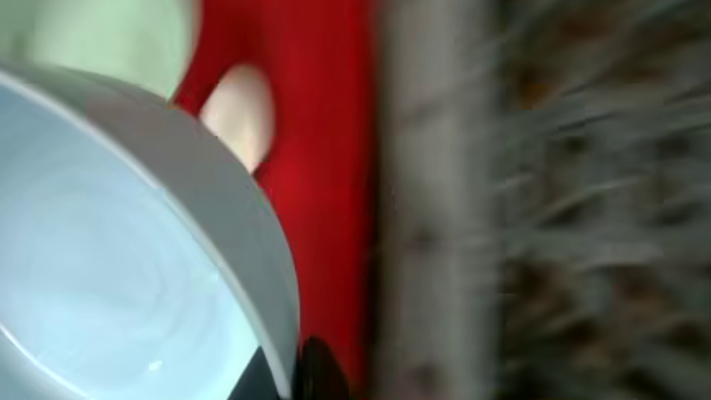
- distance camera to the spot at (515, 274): 27.9cm
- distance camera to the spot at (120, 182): 11.7cm
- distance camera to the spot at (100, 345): 13.0cm
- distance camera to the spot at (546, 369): 28.2cm
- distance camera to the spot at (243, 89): 25.8cm
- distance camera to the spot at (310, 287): 26.6cm
